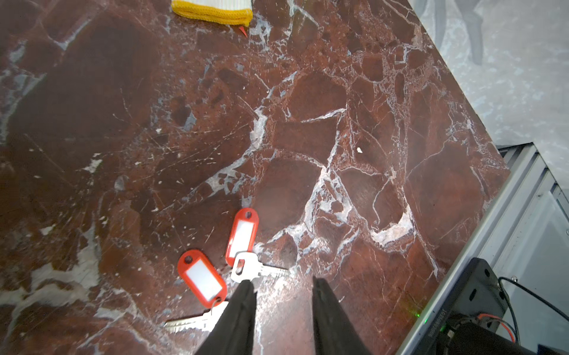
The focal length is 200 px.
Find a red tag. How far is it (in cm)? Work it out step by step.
Location: (196, 270)
Edges: (183, 253), (219, 302)
Apparent size = sqrt((219 - 183)^2 + (302 - 253)^2) = 61 px
Actual size: about 4.8 cm
Distance from the camera = focal length * actual size / apparent size = 200 * 4.8 / 61 = 15.7 cm
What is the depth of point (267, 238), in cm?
18.5
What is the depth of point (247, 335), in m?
0.083
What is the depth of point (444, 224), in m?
0.250
